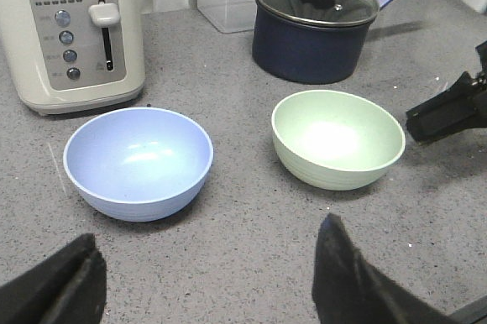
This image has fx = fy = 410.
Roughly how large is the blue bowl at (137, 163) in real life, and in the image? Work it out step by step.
Actual size ≈ 12.8 cm
Edges: (64, 164), (210, 164)
Apparent size = 210 − 64 = 146 px
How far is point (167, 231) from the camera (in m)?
0.384
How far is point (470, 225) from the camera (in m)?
0.410
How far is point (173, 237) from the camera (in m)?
0.379
